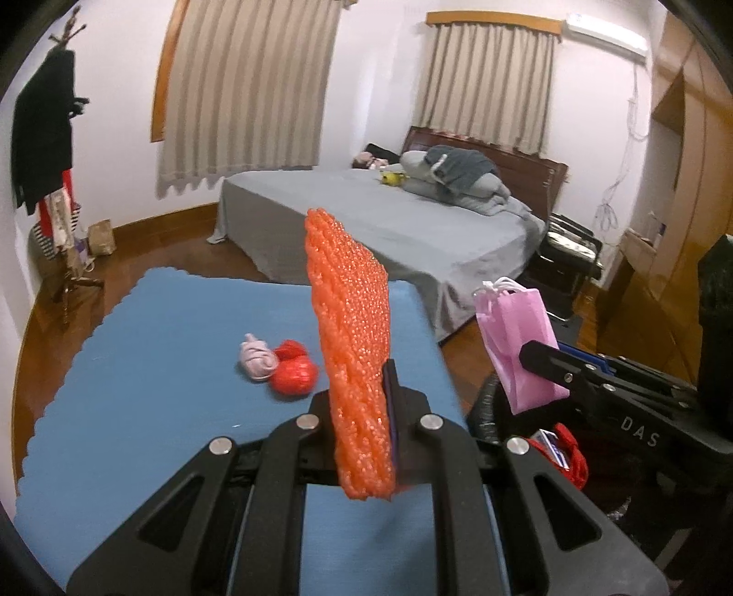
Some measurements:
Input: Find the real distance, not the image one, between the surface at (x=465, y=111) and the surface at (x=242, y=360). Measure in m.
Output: 2.94 meters
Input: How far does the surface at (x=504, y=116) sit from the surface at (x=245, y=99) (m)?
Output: 2.27 meters
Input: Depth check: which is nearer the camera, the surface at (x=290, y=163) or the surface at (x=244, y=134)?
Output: the surface at (x=244, y=134)
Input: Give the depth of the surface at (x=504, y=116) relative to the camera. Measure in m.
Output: 1.97 meters
